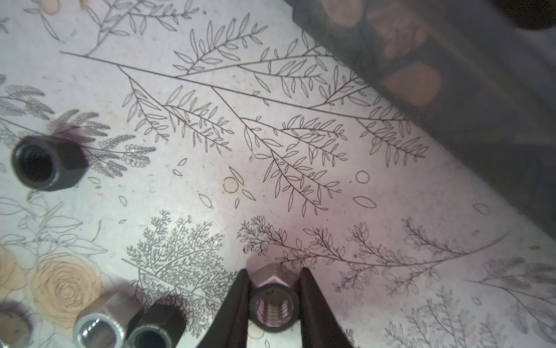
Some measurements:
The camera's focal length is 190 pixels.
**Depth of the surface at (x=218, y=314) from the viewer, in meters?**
It's about 0.066 m away.

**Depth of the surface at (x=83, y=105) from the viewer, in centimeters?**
Depth: 9.0 cm.

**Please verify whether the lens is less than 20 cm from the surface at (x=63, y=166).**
Yes

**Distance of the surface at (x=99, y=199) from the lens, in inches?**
The depth is 3.7 in.

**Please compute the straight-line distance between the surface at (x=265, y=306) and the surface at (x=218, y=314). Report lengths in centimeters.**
Just about 3.7 cm.

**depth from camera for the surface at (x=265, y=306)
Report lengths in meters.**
The depth is 0.096 m.

